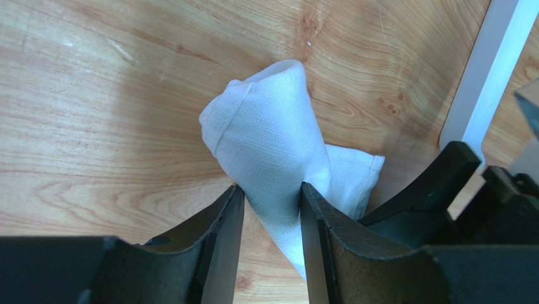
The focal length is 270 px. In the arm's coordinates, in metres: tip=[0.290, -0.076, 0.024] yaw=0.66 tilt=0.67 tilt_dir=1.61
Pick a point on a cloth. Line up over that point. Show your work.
Cloth: pixel (272, 153)
Spot straight below the gripper: (271, 188)
Error right in the picture ≈ -0.005 m
Error up in the picture ≈ 0.024 m
Picture right, in the arm's axes = (cos(yaw), sin(yaw)) = (cos(0.66), sin(0.66)) = (0.790, 0.613)
Picture up, in the arm's axes = (-sin(yaw), cos(yaw)) = (-0.613, 0.790)
Move = error right · picture right + error up · picture up = -0.005 · (0.790, 0.613) + 0.024 · (-0.613, 0.790) = (-0.019, 0.016) m
Target = tip + move = (0.290, -0.076) + (-0.019, 0.016) = (0.271, -0.060) m
Length of the move = √((-0.019)² + 0.016²) = 0.025 m
Lined up before moving (within 0.02 m)? 0.025 ≥ 0.02, so no
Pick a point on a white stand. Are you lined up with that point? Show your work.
White stand: pixel (512, 14)
Spot straight below the gripper: (271, 188)
Error right in the picture ≈ 0.186 m
Error up in the picture ≈ 0.098 m
Picture right, in the arm's axes = (cos(yaw), sin(yaw)) = (cos(0.66), sin(0.66)) = (0.790, 0.613)
Picture up, in the arm's axes = (-sin(yaw), cos(yaw)) = (-0.613, 0.790)
Move = error right · picture right + error up · picture up = 0.186 · (0.790, 0.613) + 0.098 · (-0.613, 0.790) = (0.087, 0.191) m
Target = tip + move = (0.290, -0.076) + (0.087, 0.191) = (0.377, 0.115) m
Length of the move = √(0.087² + 0.191²) = 0.210 m
Lined up (within 0.02 m)? 0.210 ≥ 0.02, so no
